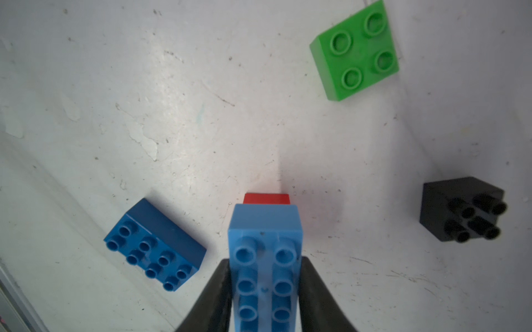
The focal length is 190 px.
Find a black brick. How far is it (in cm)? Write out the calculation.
Location: (460, 210)
Edges: (460, 242), (466, 177)
Span in pixels = √((466 - 460)² + (242 - 177)²) = 65 px
Physical span ≈ 4.0 cm
Distance from the camera = focal length · physical span / span in pixels = 190 · 4.0 / 65 = 11.7 cm
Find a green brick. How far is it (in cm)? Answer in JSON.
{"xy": [355, 54], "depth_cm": 9.0}
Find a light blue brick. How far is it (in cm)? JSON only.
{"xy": [265, 259], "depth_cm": 7.6}
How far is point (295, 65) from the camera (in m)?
0.11
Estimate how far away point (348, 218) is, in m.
0.14
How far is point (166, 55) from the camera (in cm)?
11.1
